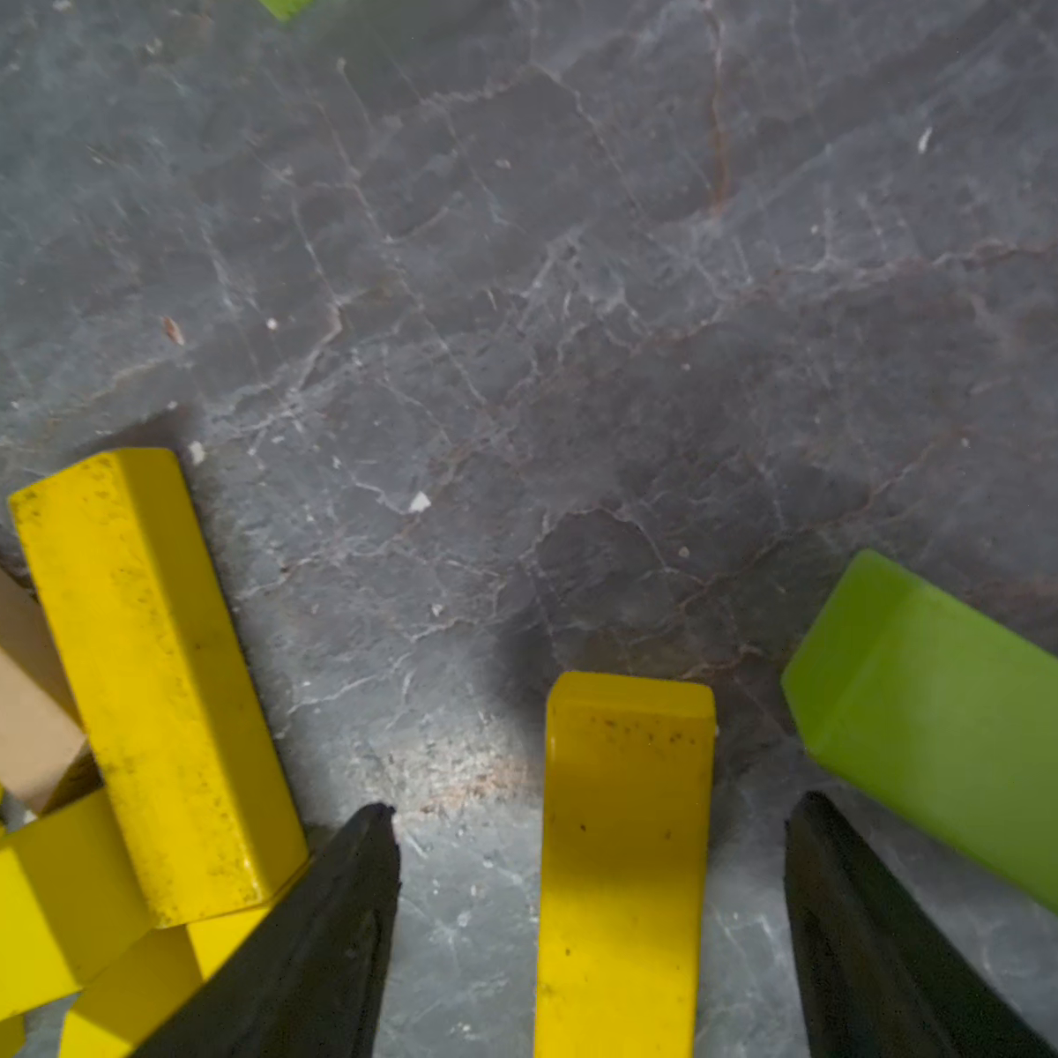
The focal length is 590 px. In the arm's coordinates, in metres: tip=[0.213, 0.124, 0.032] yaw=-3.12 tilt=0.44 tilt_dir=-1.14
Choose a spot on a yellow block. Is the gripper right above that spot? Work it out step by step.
Yellow block: at (630, 733)
Going straight down, the gripper lands at: (599, 810)
Error right in the picture ≈ 0.005 m
Error up in the picture ≈ 0.014 m
Picture right, in the arm's axes = (cos(yaw), sin(yaw)) = (cos(-3.12), sin(-3.12)) = (-1.000, -0.022)
Picture up, in the arm's axes = (-sin(yaw), cos(yaw)) = (0.022, -1.000)
Move = error right × picture right + error up × picture up = 0.005 × (-1.000, -0.022) + 0.014 × (0.022, -1.000) = (-0.005, -0.014) m
Target = tip + move = (0.213, 0.124) + (-0.005, -0.014) = (0.208, 0.110) m
Length of the move = √((-0.005)² + (-0.014)²) = 0.015 m
Lined up (within 0.02 m)? 0.015 < 0.02, so yes
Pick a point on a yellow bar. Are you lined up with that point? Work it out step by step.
Yellow bar: at (31, 909)
Going straight down, the gripper lands at: (599, 810)
Error right in the picture ≈ -0.105 m
Error up in the picture ≈ -0.022 m
Picture right, in the arm's axes = (cos(yaw), sin(yaw)) = (cos(-3.12), sin(-3.12)) = (-1.000, -0.022)
Picture up, in the arm's axes = (-sin(yaw), cos(yaw)) = (0.022, -1.000)
Move = error right × picture right + error up × picture up = -0.105 × (-1.000, -0.022) + (-0.022) × (0.022, -1.000) = (0.105, 0.024) m
Target = tip + move = (0.213, 0.124) + (0.105, 0.024) = (0.318, 0.148) m
Length of the move = √(0.105² + 0.024²) = 0.108 m
Lined up (within 0.02 m)? 0.108 ≥ 0.02, so no
